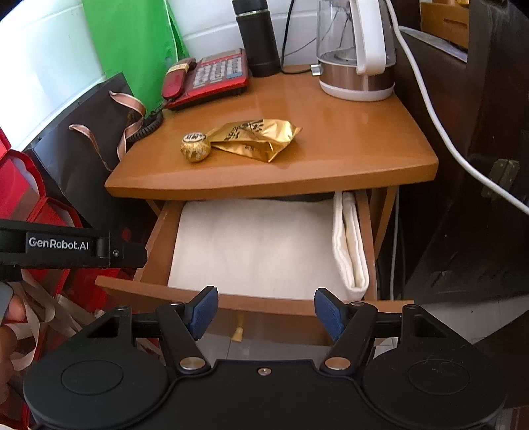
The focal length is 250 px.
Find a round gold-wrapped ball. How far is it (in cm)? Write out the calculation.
Location: (195, 148)
Opposite edges: (180, 151), (210, 143)
Apparent size = √((210 - 180)² + (151 - 143)²) = 31 px
Physical size ≈ 3.7 cm
Distance from the camera = focal length · physical size / apparent size = 250 · 3.7 / 31 = 29.8 cm
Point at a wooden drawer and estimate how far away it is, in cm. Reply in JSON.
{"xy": [155, 238], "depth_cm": 34.7}
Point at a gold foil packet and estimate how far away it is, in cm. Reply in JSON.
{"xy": [261, 139], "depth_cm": 27.0}
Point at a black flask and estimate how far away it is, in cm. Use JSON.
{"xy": [258, 36], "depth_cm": 39.0}
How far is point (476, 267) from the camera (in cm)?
33.9
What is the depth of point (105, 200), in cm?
37.1
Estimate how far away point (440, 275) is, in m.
0.373
